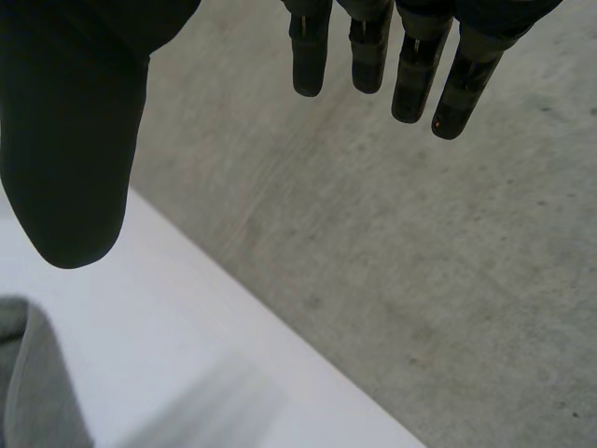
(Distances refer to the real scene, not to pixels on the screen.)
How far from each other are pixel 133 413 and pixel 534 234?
1.990 feet

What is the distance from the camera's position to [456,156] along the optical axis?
1.980 feet

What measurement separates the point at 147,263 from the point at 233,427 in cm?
30.0

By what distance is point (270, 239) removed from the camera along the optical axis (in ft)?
2.349

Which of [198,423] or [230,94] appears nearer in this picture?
[198,423]

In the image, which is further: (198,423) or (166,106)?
(166,106)

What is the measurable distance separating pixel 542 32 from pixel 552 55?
3.9 cm

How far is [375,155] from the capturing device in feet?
2.117

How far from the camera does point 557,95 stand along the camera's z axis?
21.78 inches

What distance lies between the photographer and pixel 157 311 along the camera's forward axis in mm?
527

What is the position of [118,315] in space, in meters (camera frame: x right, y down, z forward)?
(-0.231, 0.124, 0.478)

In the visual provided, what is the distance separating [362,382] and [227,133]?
0.541 meters

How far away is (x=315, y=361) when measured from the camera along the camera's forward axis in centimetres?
66.1

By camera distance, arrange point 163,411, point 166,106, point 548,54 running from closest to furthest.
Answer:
1. point 163,411
2. point 548,54
3. point 166,106

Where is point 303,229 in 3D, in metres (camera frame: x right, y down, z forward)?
(0.016, 0.015, 0.693)

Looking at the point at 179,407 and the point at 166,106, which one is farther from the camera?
the point at 166,106

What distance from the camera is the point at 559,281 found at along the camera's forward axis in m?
0.569

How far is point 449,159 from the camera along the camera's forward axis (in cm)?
60.7

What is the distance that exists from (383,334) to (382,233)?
0.181 metres

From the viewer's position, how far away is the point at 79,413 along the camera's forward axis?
0.352 metres

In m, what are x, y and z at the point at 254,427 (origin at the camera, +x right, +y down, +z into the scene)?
(-0.051, 0.257, 0.455)

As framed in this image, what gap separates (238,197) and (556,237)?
1.805ft

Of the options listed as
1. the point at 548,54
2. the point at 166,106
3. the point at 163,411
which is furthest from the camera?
the point at 166,106
